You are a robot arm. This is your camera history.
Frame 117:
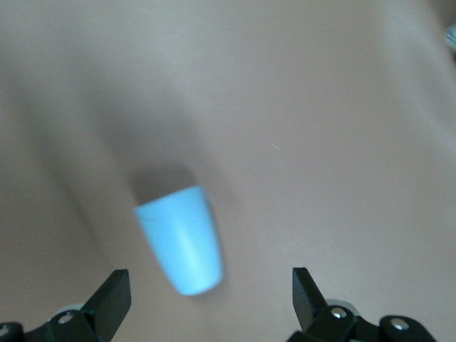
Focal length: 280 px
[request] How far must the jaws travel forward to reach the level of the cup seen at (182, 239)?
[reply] Looking down the gripper's axis, the fingertips are behind the cup seen at (182, 239) by 12.5 cm.
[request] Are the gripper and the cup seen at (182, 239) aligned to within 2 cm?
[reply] No
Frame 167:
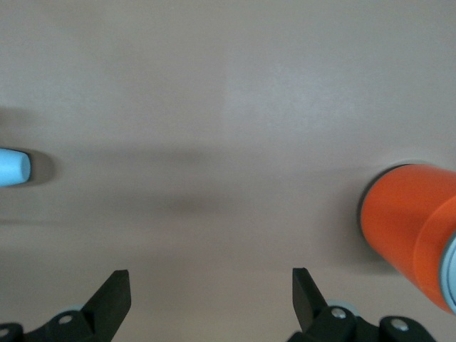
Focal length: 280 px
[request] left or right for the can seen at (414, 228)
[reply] From the hand's current position, the can seen at (414, 228) is to the right.
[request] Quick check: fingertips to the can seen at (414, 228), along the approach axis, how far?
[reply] Along the gripper's pointing direction, the can seen at (414, 228) lies ahead of the fingertips by 18.2 cm.
